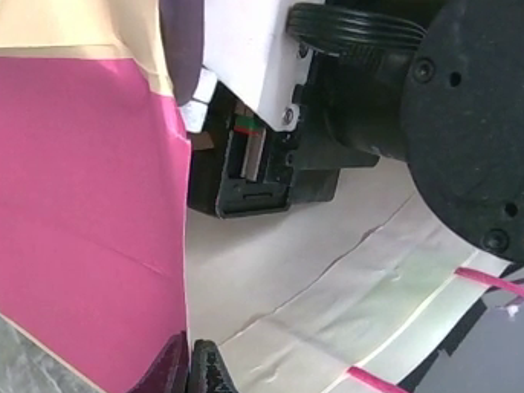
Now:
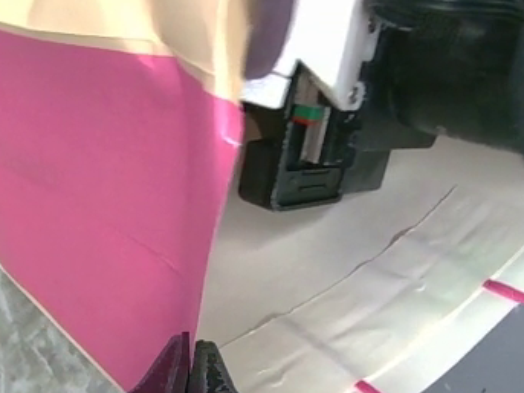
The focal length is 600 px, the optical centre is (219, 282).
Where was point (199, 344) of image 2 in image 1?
on the gripper
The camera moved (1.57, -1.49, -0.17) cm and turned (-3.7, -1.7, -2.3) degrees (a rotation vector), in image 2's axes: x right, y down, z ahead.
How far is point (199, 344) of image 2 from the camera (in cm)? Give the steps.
In image 1: it moves with the camera, so can't triangulate
Depth by eye ~ 13.9 cm
